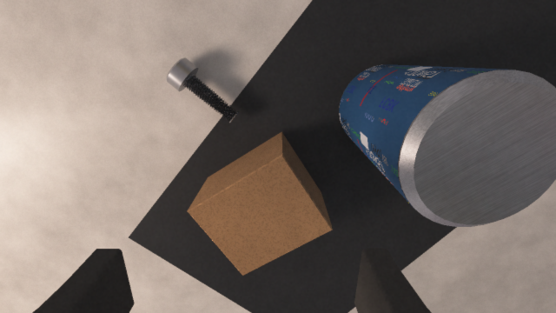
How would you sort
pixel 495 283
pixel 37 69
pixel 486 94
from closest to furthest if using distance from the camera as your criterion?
1. pixel 486 94
2. pixel 37 69
3. pixel 495 283

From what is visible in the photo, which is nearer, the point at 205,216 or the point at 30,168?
the point at 205,216

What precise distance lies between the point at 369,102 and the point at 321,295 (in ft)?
0.741

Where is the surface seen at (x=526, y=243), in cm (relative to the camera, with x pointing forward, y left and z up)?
(26.2, -24.7, -8.7)

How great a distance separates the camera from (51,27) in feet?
0.650

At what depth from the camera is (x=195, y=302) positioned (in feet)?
0.954

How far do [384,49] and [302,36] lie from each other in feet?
0.207

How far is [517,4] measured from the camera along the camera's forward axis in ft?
0.625

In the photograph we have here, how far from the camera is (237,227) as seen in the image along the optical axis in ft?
0.616

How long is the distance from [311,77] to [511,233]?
0.249 metres

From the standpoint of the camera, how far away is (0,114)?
221 millimetres

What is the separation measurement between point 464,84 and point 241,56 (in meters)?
0.154

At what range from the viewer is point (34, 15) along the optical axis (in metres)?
0.195

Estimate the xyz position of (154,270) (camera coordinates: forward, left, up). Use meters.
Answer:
(0.276, 0.129, -0.119)

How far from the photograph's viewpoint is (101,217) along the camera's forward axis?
0.255 meters

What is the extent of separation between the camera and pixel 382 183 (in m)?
0.240
